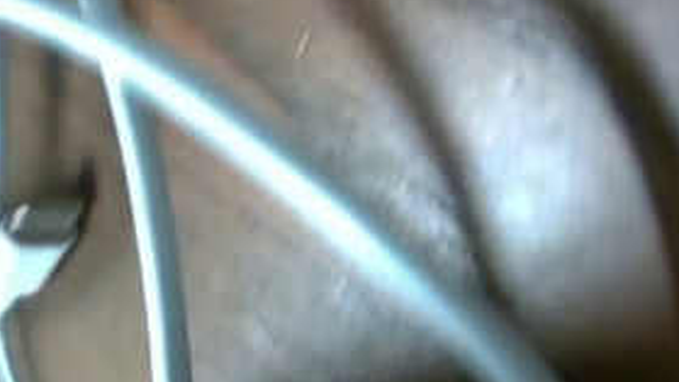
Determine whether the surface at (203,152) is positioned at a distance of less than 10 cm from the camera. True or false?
True.
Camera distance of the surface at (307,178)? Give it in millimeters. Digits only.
73
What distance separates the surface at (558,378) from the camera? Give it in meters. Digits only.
0.069
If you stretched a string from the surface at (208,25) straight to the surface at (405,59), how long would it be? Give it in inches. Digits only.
0.9
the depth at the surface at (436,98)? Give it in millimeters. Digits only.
67
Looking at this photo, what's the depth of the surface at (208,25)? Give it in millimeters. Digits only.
79
